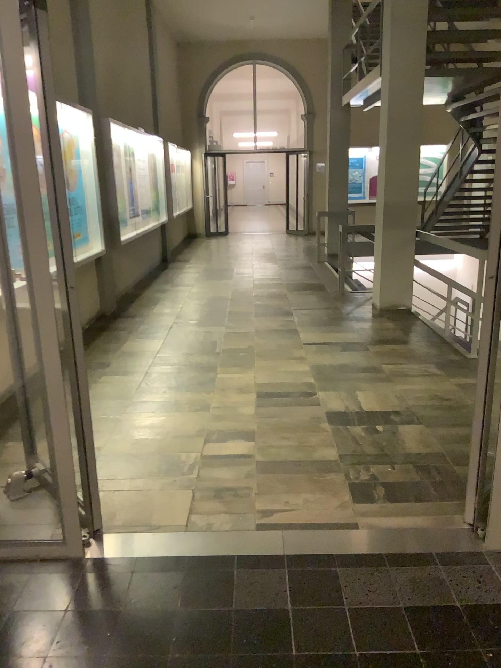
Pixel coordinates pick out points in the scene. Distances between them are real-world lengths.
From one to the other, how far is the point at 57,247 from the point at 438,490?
2.03 metres

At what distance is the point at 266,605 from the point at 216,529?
49cm

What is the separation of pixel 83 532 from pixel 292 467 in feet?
3.64

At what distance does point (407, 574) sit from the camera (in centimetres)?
212

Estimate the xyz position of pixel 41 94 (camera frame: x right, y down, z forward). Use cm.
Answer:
(-72, -81, 194)

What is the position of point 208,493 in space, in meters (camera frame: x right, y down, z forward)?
(-0.20, 0.81, 2.71)

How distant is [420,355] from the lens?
4.72 metres

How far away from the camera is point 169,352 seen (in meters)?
4.91

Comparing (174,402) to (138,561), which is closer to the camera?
(138,561)

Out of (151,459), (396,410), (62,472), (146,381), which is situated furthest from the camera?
(146,381)

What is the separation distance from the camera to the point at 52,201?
203cm

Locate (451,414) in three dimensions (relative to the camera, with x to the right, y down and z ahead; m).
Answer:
(1.28, 0.56, 3.51)

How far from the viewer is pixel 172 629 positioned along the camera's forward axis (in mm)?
1892

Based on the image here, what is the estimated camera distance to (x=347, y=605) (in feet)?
6.49

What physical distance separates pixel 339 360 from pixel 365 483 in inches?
76.3

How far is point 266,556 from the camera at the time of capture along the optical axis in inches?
88.3

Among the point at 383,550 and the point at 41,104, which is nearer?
the point at 41,104

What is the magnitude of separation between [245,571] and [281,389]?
1964 mm

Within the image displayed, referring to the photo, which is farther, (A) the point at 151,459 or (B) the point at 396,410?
(B) the point at 396,410

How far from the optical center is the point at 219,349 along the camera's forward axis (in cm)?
495

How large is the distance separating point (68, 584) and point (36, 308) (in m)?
1.05

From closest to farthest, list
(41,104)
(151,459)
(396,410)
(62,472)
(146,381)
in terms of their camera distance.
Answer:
(41,104) < (62,472) < (151,459) < (396,410) < (146,381)

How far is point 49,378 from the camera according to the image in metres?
2.10
